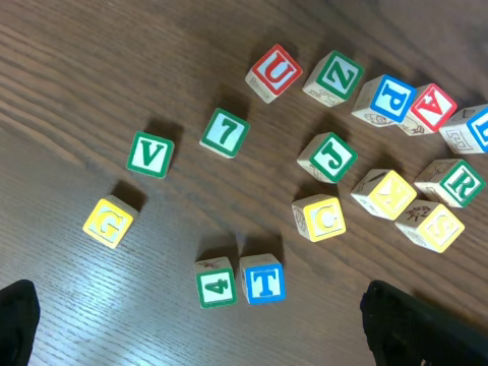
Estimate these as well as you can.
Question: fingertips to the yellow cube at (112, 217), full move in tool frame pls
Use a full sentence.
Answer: In the end effector's own frame, reaching the yellow cube at (112, 217) takes a move of 6.6 centimeters left, 6.4 centimeters down and 14.8 centimeters forward.

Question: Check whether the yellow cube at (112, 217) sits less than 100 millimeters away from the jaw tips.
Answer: no

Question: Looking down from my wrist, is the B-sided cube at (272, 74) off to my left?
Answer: no

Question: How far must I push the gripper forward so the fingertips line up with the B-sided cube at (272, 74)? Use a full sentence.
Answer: Measured along the approach axis, the fingertips are short of the B-sided cube at (272, 74) by 19.5 centimeters.

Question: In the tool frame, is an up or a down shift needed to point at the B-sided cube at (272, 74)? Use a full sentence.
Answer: In gripper coordinates, the vertical direction toward the B-sided cube at (272, 74) is up.

